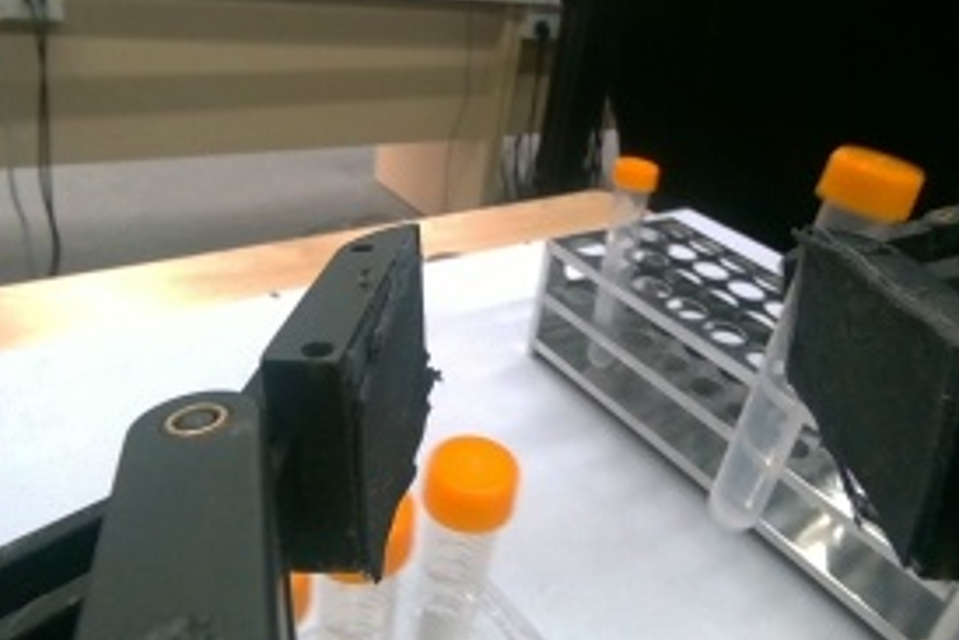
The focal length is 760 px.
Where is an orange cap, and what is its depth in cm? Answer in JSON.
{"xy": [869, 180], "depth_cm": 17.4}
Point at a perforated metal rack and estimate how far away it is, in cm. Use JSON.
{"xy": [677, 421], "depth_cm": 36.3}
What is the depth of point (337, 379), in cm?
7.3
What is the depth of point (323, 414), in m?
0.074
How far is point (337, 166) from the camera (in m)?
2.603
